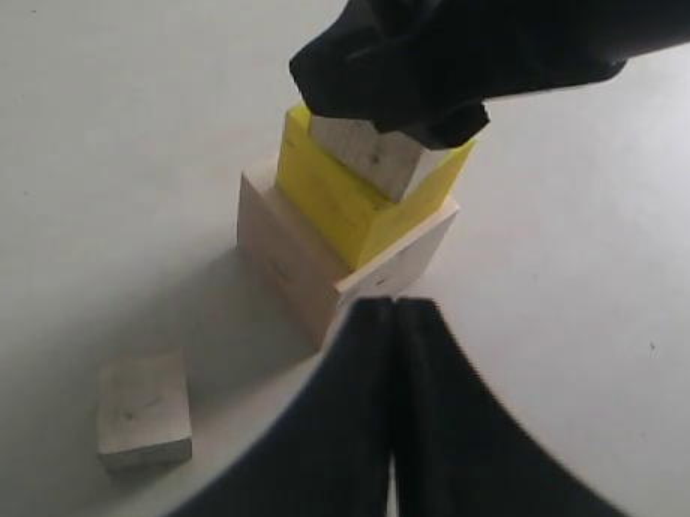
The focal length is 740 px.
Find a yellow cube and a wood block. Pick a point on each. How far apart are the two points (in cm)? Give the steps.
Yellow cube: at (351, 213), depth ≈ 31.5 cm
Wood block: at (144, 429), depth ≈ 32.8 cm
Difference in the image plane ≈ 13.3 cm
Depth difference = 32.8 − 31.5 = 1.3 cm
Total distance = √(difference in the image plane² + depth difference²) = √(13.3² + 1.3²) = 13.4 cm
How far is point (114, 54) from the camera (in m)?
0.49
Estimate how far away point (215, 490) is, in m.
0.07
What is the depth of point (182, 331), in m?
0.39
